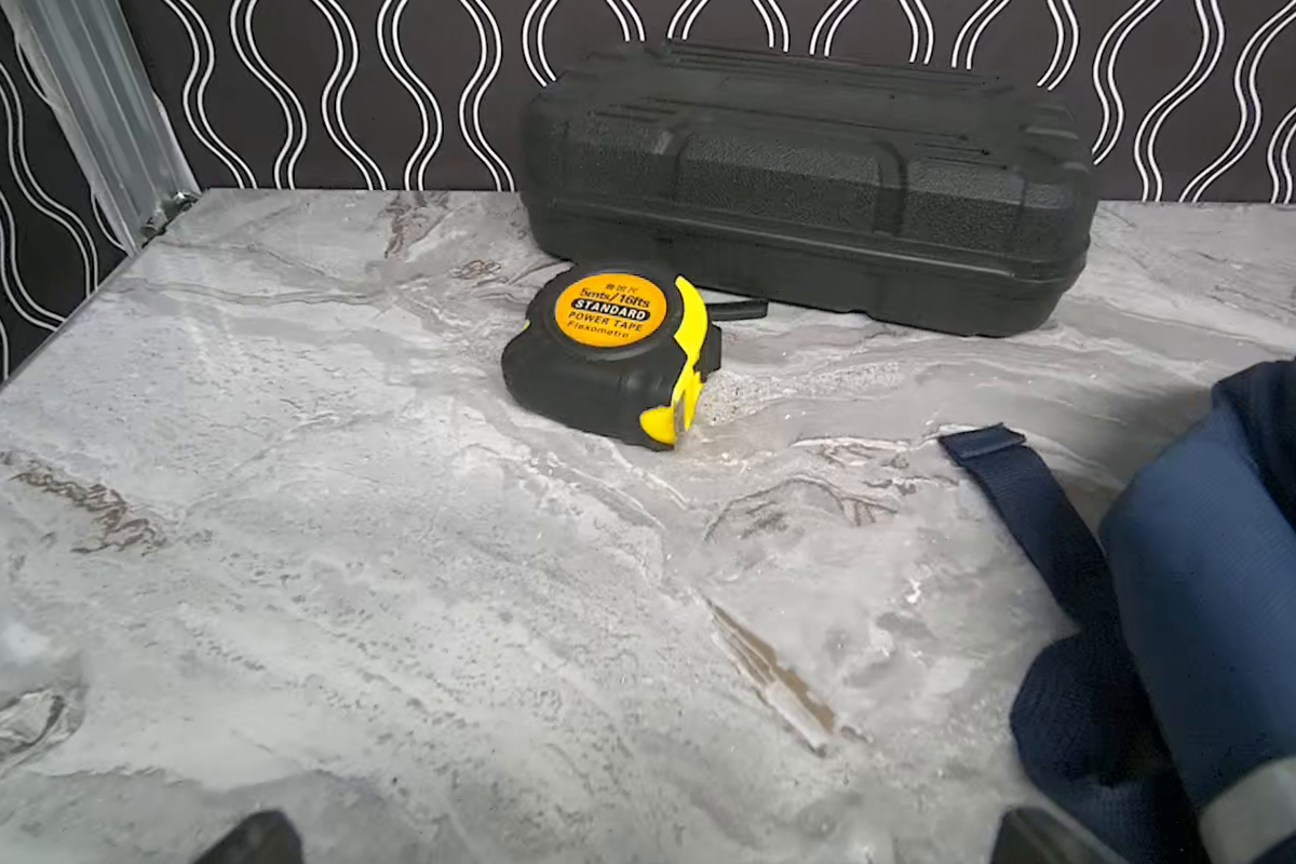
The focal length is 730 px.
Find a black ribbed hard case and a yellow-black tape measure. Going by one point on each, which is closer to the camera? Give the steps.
Black ribbed hard case: at (812, 175), depth: about 29.6 cm
Yellow-black tape measure: at (611, 354), depth: about 25.4 cm
Compare the depths: 25.4 < 29.6
Answer: yellow-black tape measure
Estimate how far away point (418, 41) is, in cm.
42.9
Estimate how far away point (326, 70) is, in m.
0.439
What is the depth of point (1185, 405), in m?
0.289
